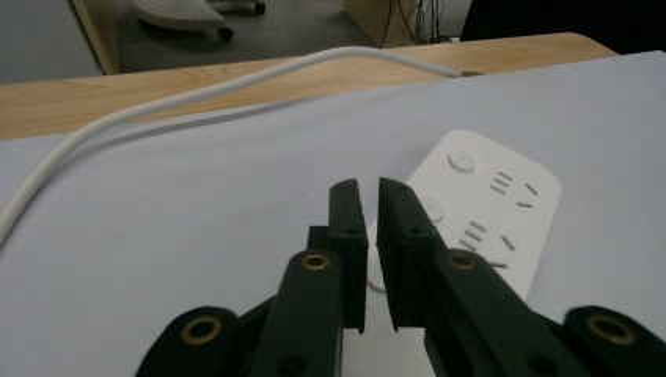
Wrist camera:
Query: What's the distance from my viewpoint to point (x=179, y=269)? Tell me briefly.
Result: Approximately 15.7cm.
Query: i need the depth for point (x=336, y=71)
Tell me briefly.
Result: About 31.8cm.
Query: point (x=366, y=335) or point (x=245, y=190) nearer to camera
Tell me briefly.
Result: Point (x=366, y=335), I think.
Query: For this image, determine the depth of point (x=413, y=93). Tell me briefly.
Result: The depth is 27.6cm.
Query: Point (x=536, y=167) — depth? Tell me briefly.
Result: Estimated at 18.5cm.
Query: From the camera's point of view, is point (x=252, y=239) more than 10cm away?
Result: yes
